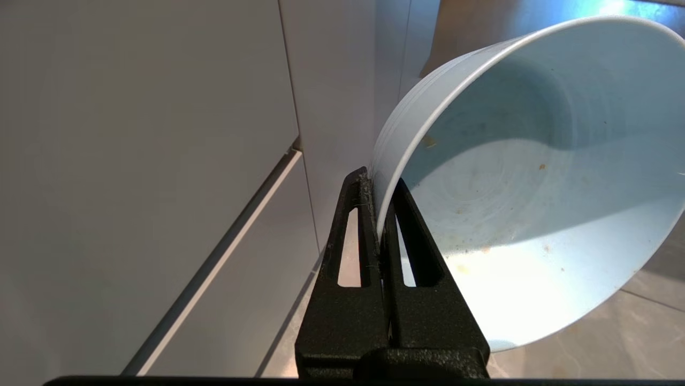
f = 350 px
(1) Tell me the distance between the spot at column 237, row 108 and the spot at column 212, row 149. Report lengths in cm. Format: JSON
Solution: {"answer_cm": 5}
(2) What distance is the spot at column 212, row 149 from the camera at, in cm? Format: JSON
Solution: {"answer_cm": 31}
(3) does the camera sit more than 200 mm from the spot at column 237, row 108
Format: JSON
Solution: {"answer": true}
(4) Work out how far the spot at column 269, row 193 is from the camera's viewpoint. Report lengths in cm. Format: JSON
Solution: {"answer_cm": 43}
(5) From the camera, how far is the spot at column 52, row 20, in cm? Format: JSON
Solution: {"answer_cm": 17}
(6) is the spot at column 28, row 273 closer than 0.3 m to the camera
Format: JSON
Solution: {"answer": true}
